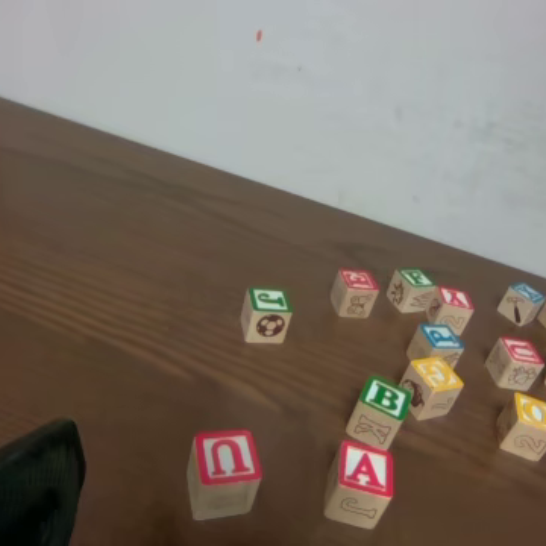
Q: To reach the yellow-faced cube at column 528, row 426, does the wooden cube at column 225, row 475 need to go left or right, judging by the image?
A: right
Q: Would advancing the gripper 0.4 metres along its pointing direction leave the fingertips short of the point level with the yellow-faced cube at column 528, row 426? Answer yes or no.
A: no
